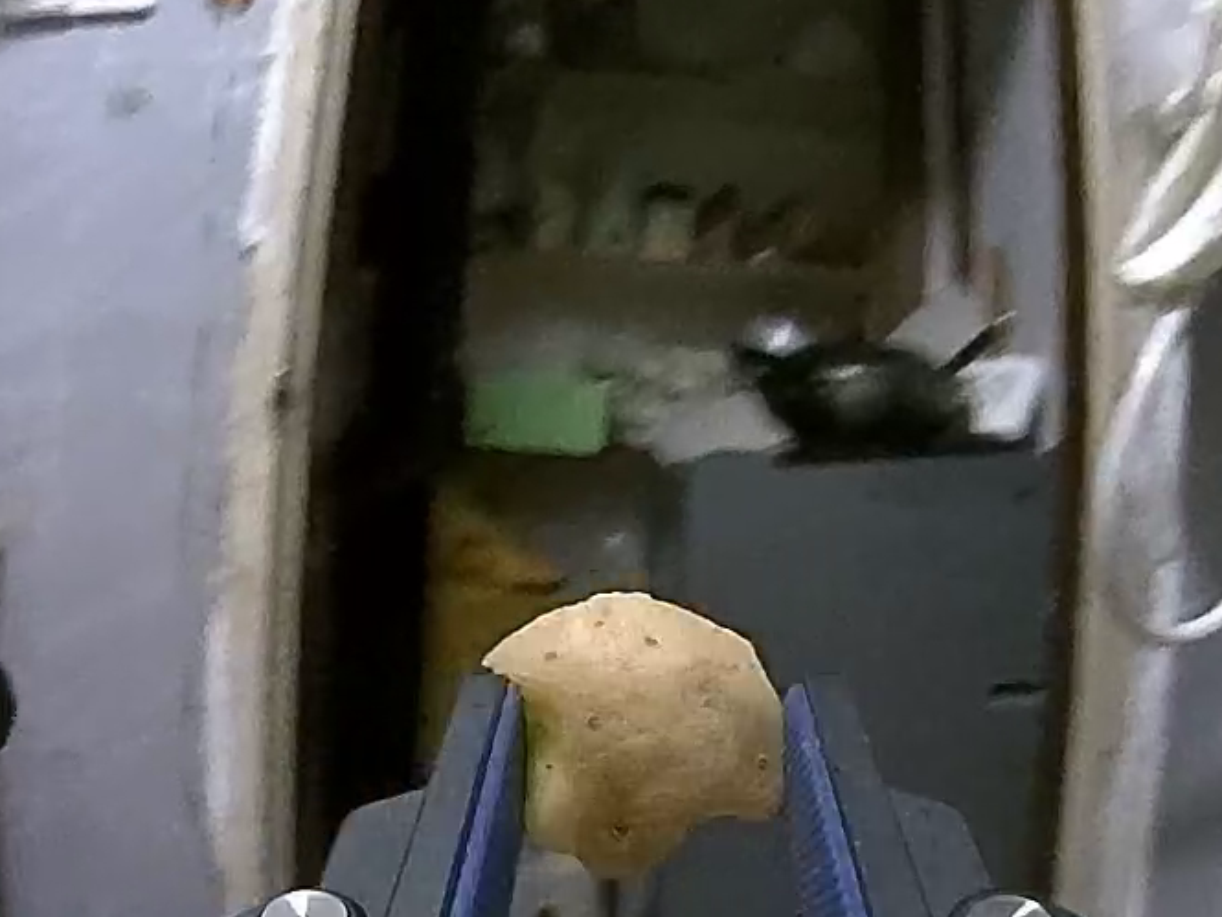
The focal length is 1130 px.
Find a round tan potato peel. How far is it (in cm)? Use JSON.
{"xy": [642, 728], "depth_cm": 11.4}
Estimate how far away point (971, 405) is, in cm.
149.6
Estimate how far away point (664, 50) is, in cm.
221.9
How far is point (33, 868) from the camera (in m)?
0.82
